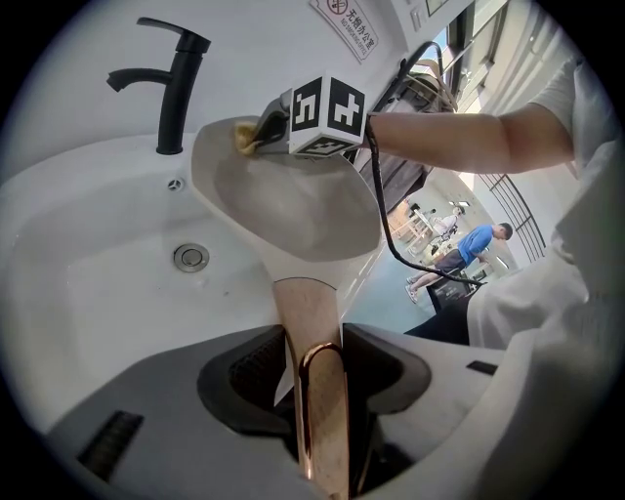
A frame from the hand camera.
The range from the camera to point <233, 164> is 0.217 m.
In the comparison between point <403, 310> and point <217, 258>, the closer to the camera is point <217, 258>.
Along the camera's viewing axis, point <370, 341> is 0.062 m out.
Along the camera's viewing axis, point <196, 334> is 0.150 m out.
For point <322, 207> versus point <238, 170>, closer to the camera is point <238, 170>.
